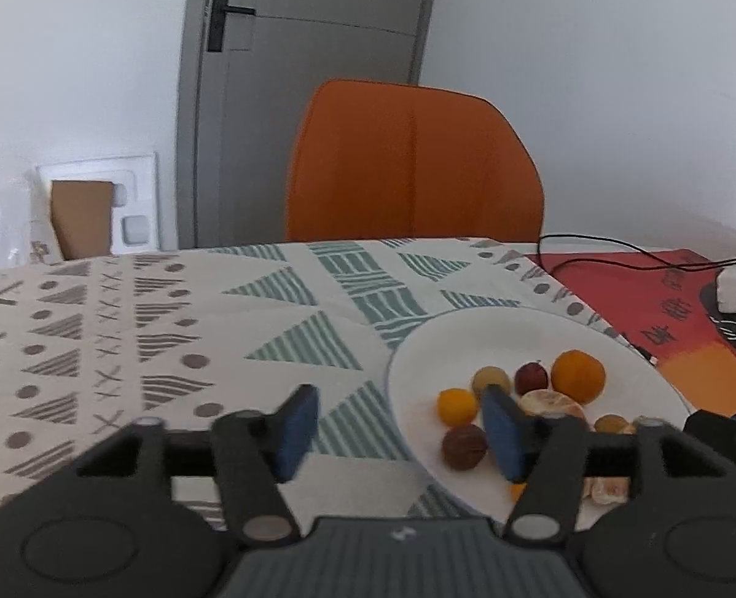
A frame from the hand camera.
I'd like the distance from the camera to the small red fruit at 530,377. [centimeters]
In this image, the depth of the small red fruit at 530,377 is roughly 28.9 cm.

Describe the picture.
A two-fingered gripper is over a table with a patterned cloth and a white plate of assorted small fruit, with a chair and a grey door behind.

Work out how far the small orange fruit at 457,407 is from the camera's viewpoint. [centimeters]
The distance between the lens and the small orange fruit at 457,407 is 25.8 cm.

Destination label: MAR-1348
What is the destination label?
The destination label is MAR-1348.

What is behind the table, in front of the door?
It is an orange chair.

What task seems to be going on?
Picking up or sorting fruit

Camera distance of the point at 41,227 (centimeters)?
The scene depth at the point at 41,227 is 118.9 cm.

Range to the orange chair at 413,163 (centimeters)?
The distance from the camera to the orange chair at 413,163 comes out to 75.3 cm.

